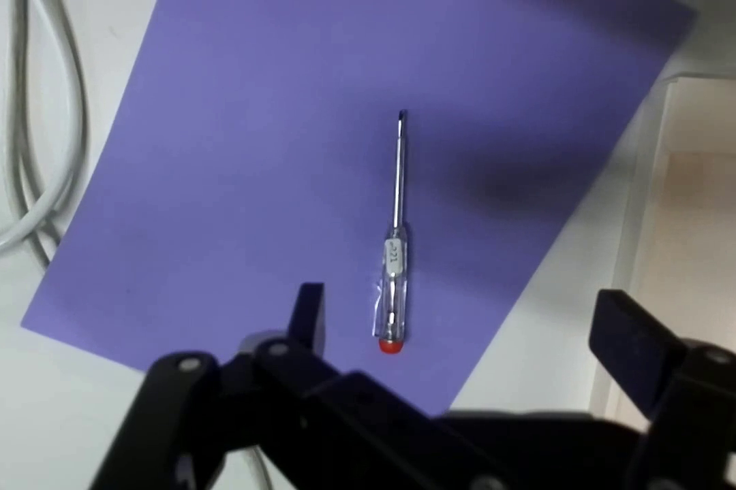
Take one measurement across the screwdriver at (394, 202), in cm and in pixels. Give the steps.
Real size ≈ 14.1 cm
Edges: (388, 353), (398, 114)
Apparent size = sqrt((398 - 388)^2 + (353 - 114)^2) = 239 px
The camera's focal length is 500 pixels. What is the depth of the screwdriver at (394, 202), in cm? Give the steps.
Distance from the camera = focal length * real size / apparent size = 500 * 14.1 / 239 = 29.5 cm
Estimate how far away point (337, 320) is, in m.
0.311
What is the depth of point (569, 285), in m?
0.300
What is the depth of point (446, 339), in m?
0.312
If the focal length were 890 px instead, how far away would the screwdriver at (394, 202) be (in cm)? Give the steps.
Distance from the camera = focal length * real size / apparent size = 890 * 14.1 / 239 = 52.5 cm
